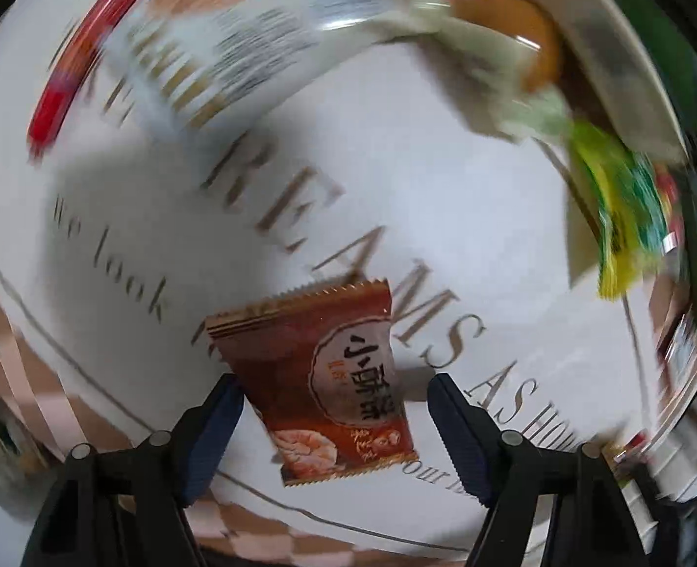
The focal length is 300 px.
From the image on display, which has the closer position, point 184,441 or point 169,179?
point 184,441

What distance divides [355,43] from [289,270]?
0.276 feet

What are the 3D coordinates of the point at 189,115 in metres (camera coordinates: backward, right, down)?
(-0.080, -0.053, -0.058)

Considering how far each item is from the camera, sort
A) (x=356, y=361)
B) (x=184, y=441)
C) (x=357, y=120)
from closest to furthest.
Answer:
(x=184, y=441)
(x=357, y=120)
(x=356, y=361)

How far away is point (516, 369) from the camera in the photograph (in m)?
0.116

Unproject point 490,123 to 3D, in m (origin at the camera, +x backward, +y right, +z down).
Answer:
(-0.089, 0.052, -0.058)

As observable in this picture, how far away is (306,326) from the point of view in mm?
102

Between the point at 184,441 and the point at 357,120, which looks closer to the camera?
the point at 184,441

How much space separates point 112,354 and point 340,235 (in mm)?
123

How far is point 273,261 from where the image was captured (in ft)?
0.327

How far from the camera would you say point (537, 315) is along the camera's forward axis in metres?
0.109

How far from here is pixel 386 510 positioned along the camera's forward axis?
148mm

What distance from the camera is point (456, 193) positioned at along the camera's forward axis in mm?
95

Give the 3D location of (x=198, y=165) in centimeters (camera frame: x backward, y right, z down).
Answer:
(-8.7, -5.0, -4.1)

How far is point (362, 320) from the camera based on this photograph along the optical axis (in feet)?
0.335

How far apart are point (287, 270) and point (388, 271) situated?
0.034 m

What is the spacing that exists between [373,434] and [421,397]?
2.7cm

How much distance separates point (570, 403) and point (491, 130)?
149mm

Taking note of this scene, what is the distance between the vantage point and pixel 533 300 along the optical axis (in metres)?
0.107

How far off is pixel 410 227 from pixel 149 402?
14.4cm

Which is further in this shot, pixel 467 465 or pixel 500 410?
pixel 500 410

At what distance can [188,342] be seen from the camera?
0.108 m

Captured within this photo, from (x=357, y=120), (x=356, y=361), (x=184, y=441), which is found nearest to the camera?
(x=184, y=441)
